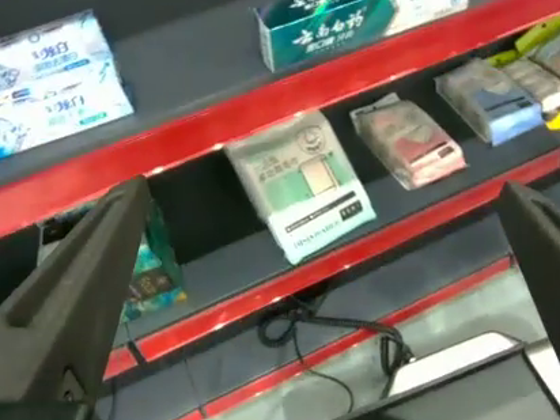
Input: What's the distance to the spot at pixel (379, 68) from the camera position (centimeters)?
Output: 43.1 centimeters
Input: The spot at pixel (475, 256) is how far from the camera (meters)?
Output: 1.178 meters
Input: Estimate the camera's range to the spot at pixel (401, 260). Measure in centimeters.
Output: 118.4 centimeters
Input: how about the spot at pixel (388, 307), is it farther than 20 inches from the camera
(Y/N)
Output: Y
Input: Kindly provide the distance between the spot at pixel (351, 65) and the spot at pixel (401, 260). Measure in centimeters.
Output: 84.8 centimeters
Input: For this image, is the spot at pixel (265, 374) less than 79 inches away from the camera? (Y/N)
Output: Y
